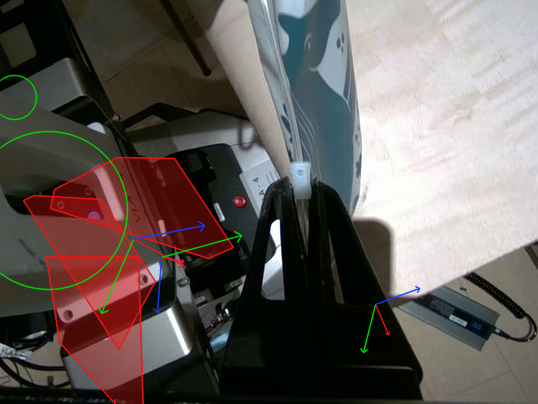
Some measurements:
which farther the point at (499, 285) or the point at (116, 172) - The point at (499, 285).
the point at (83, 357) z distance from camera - 38.2cm.
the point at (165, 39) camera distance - 113.0cm.
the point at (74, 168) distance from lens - 34.6cm.
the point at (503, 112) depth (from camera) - 21.1cm.
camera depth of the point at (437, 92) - 22.0cm.
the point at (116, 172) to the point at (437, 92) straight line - 32.4cm.
